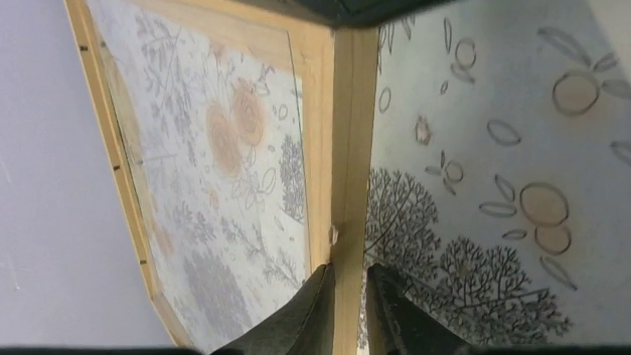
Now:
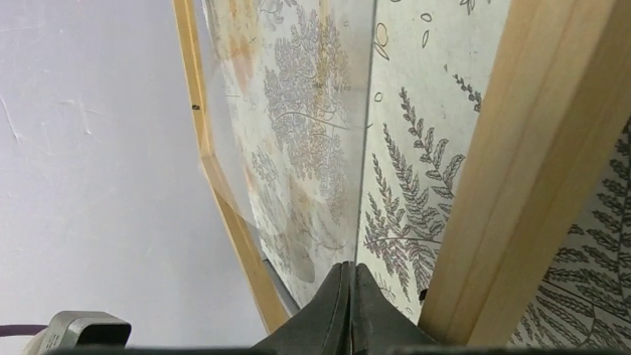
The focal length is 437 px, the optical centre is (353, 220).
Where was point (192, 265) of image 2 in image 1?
out of view
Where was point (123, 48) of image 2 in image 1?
[50, 214]
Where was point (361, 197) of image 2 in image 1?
out of view
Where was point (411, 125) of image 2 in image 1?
hidden
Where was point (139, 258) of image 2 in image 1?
out of view
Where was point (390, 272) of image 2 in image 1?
out of view
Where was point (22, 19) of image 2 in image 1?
out of view
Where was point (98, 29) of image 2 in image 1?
[28, 202]
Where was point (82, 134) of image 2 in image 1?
[11, 290]
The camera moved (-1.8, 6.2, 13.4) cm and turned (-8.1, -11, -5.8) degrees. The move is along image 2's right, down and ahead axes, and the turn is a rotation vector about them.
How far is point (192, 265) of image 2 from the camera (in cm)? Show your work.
Match in image 1: out of view, so can't triangulate
Depth by eye ~ 57.3 cm
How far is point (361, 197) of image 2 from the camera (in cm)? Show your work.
Match in image 1: out of view, so can't triangulate
Depth by eye ~ 19.3 cm
